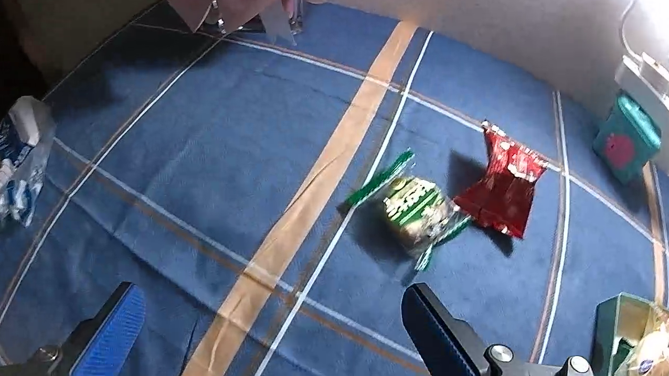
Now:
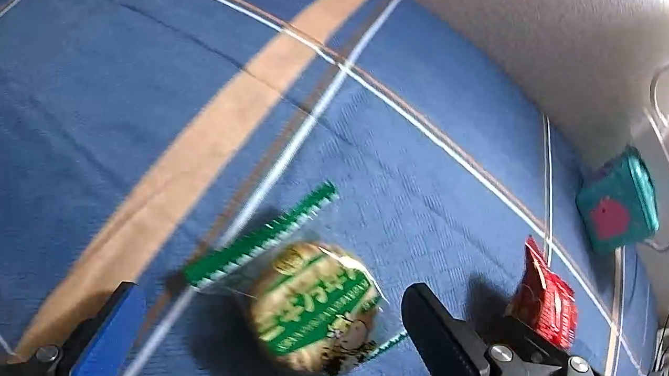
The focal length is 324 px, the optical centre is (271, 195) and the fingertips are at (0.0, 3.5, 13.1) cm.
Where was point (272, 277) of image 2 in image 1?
[390, 191]
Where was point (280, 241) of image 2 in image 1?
[390, 179]
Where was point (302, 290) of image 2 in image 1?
[405, 195]
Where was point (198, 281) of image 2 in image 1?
[355, 203]
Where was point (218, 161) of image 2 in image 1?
[351, 150]
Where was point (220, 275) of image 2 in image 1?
[365, 198]
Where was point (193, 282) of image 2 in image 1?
[353, 204]
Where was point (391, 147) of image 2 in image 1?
[440, 132]
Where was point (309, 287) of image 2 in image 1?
[408, 194]
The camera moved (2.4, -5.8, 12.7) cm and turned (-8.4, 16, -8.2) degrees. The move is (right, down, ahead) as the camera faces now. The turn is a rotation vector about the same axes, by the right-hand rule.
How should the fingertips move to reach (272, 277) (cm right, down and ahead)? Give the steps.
Match in image 1: (390, 191)
Lens distortion: small
Corrected for the turn = (390, 191) rotated by (8.4, -16, 8.2) degrees = (298, 155)
Shift in y = 155 - 277 = -122 px
Pixels from centre = 155 - 195 = -40 px
Depth = (focal length * move down - pixels from centre * move ahead) / shift = (324 * (-5.8) - (-40) * 12.7) / (-122) = (-1879.2 - (-508)) / (-122) = -1371.2 / (-122) = 11.2 cm
Right of the camera = (x - centre x) * depth / focal length = (272 - 271) * 11.2 / 324 = 0.0 cm
Down from the camera = (y - centre y) * depth / focal length = (277 - 195) * 11.2 / 324 = 2.8 cm
Offset = (right, down, depth) - fingertips = (0.0, 2.8, 11.2) - (0.0, 3.5, 13.1) = (0.0, -0.7, -1.9) cm
Would the fingertips close on that exact spot? maybe
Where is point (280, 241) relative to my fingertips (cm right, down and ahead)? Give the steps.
Match in image 1: (390, 179)
Lens distortion: small
Corrected for the turn = (390, 179) rotated by (8.4, -16, 8.2) degrees = (300, 143)
Shift in y = 143 - 241 = -98 px
Pixels from centre = 143 - 195 = -52 px
Depth = (focal length * move down - pixels from centre * move ahead) / shift = (324 * (-5.8) - (-52) * 12.7) / (-98) = (-1879.2 - (-660.4)) / (-98) = -1218.8 / (-98) = 12.4 cm
Right of the camera = (x - centre x) * depth / focal length = (280 - 271) * 12.4 / 324 = 0.3 cm
Down from the camera = (y - centre y) * depth / focal length = (241 - 195) * 12.4 / 324 = 1.8 cm
Offset = (right, down, depth) - fingertips = (0.3, 1.8, 12.4) - (0.0, 3.5, 13.1) = (0.3, -1.7, -0.7) cm
Would the fingertips close on that exact spot? no
